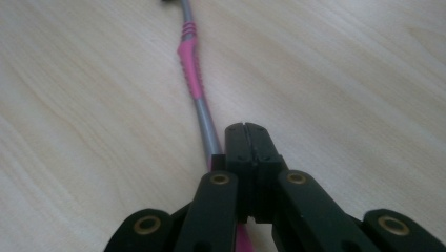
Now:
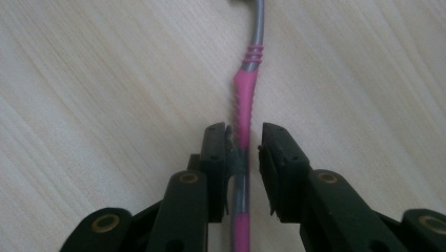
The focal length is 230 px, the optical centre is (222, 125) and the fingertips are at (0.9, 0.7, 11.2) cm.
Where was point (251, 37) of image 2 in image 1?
[184, 19]
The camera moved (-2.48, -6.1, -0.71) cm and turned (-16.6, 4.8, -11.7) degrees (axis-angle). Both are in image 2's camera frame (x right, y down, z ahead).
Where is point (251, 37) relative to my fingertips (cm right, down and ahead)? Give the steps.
In image 1: (184, 19)
Lens distortion: small
Corrected for the turn = (184, 19) rotated by (16.6, -4.8, 11.7) degrees = (189, -89)
Shift in y = -89 - 37 = -126 px
Pixels from centre = -89 - 125 = -214 px
Depth = (focal length * move down - pixels from centre * move ahead) / shift = (230 * (-6.1) - (-214) * (-0.71)) / (-126) = (-1403 - 151.94) / (-126) = -1554.94 / (-126) = 12.3 cm
Right of the camera = (x - centre x) * depth / focal length = (251 - 222) * 12.3 / 230 = 1.6 cm
Down from the camera = (y - centre y) * depth / focal length = (37 - 125) * 12.3 / 230 = -4.7 cm
Offset = (right, down, depth) - fingertips = (1.6, -4.7, 12.3) - (0.9, 0.7, 11.2) = (0.7, -5.4, 1.1) cm
If I closed now, would that point be between the fingertips? no
